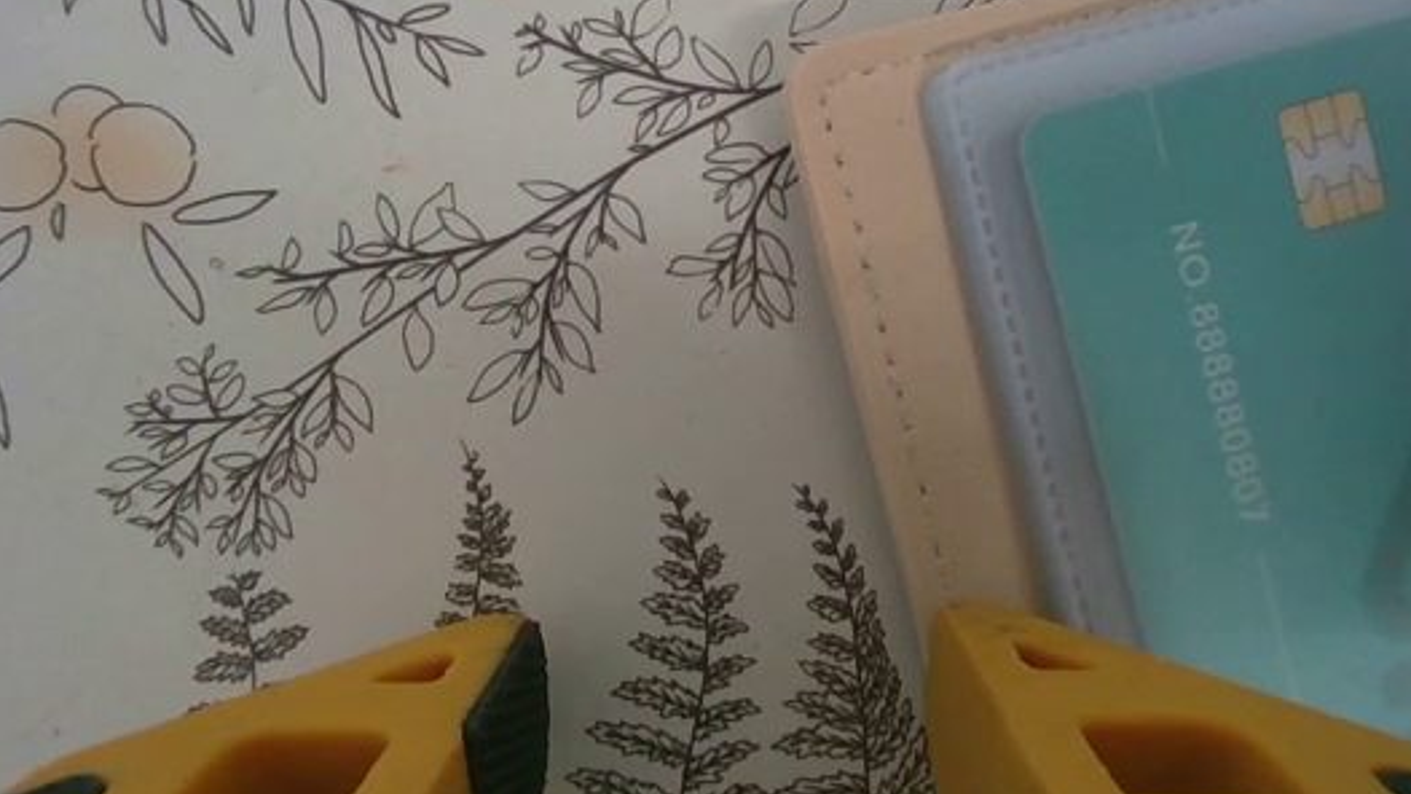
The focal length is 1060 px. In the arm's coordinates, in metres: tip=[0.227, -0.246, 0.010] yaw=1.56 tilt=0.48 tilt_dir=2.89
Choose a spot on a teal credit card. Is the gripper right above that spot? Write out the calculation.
Teal credit card: pixel (1318, 242)
Going straight down, the gripper lands at: (728, 645)
Error right in the image ≈ 0.053 m
Error up in the image ≈ 0.036 m
Image right, in the arm's axes = (cos(yaw), sin(yaw)) = (cos(1.56), sin(1.56)) = (0.011, 1.000)
Image up, in the arm's axes = (-sin(yaw), cos(yaw)) = (-1.000, 0.011)
Move = error right · image right + error up · image up = 0.053 · (0.011, 1.000) + 0.036 · (-1.000, 0.011) = (-0.035, 0.053) m
Goal = tip + move = (0.227, -0.246) + (-0.035, 0.053) = (0.192, -0.193) m
Distance to move = √((-0.035)² + 0.053²) = 0.064 m
Lined up (within 0.02 m)? 0.064 ≥ 0.02, so no
